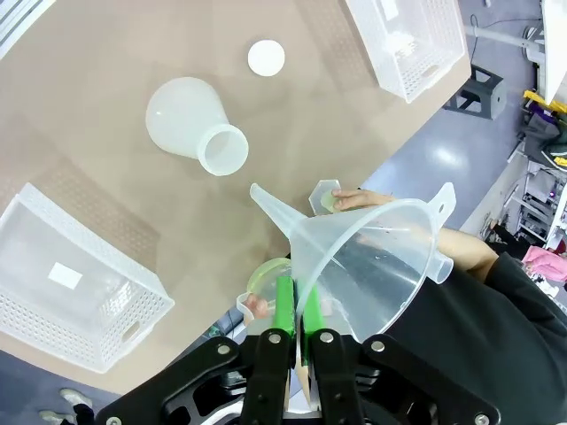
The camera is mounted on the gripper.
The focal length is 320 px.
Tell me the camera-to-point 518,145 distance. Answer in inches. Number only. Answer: 133.5
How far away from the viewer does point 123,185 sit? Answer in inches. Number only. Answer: 16.0
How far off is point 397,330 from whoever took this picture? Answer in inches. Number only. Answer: 19.1
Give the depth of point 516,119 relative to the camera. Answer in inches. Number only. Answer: 118.5
